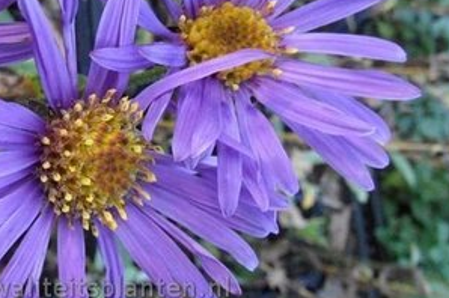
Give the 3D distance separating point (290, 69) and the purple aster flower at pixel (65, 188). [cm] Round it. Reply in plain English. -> Close to 3 centimetres.
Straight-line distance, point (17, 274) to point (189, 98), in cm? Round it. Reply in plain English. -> I'd say 3 centimetres.
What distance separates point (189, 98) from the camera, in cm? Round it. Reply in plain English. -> The camera is 12 centimetres from point (189, 98).
